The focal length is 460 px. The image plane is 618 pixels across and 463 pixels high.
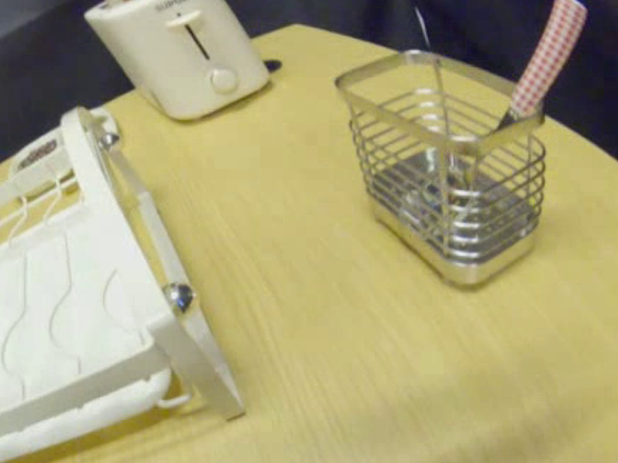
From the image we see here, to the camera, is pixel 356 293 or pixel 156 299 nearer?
pixel 156 299

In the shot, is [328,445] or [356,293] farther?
[356,293]

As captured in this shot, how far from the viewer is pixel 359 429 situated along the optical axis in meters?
0.18

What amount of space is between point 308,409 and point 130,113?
0.60 m

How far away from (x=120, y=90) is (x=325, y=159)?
0.54 meters

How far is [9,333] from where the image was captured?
269 mm

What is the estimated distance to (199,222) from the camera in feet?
1.13

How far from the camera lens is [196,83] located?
1.502 feet

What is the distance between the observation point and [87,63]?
2.278 ft

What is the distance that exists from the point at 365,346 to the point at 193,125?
39.7 centimetres

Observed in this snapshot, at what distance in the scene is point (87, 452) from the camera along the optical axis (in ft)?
0.61

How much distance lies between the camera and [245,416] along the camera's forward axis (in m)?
0.20

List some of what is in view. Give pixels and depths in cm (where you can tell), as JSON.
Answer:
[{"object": "toaster", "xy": [180, 42], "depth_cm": 42.1}, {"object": "table", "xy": [421, 433], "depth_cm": 17.7}, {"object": "spoon", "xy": [542, 59]}, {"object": "basket", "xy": [448, 166]}]

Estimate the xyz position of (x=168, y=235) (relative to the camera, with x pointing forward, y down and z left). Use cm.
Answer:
(33.7, 0.3, 10.6)

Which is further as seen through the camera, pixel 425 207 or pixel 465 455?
pixel 425 207

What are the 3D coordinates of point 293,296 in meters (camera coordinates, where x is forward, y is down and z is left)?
(0.259, 0.041, 0.008)

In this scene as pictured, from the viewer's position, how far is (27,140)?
0.70 meters

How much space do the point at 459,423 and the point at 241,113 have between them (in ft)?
1.45
